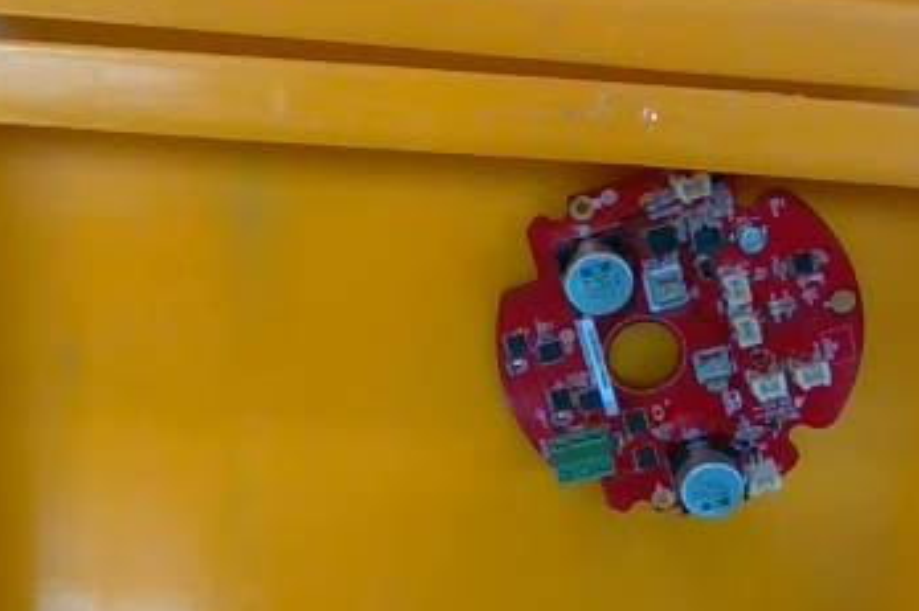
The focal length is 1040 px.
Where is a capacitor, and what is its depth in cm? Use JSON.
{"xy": [594, 276], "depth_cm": 24.8}
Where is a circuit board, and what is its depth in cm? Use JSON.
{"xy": [761, 321], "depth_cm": 26.1}
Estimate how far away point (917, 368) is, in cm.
28.0
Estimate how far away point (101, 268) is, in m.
0.27
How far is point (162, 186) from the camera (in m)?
0.26
